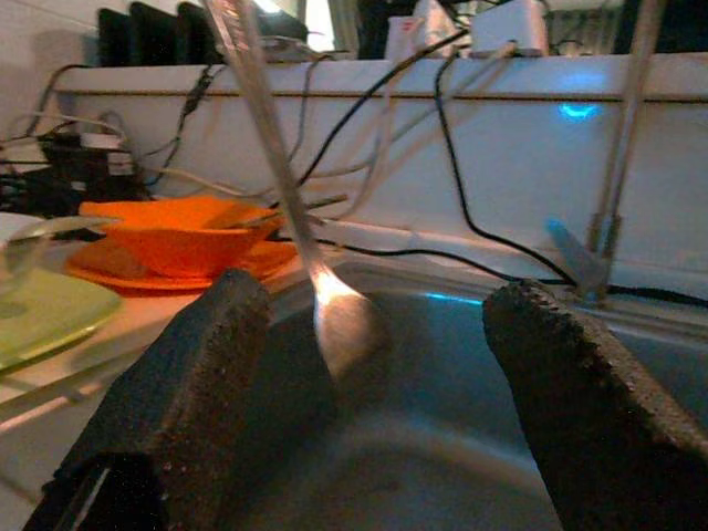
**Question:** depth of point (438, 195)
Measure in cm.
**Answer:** 52.3 centimeters

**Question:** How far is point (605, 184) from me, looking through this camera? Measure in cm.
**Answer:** 40.5 centimeters

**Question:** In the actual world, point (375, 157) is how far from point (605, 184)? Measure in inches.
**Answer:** 9.9 inches

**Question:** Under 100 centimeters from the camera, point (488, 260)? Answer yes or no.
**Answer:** yes

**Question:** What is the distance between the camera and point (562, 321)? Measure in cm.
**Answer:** 7.8 centimeters

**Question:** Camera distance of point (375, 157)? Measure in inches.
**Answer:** 21.3 inches

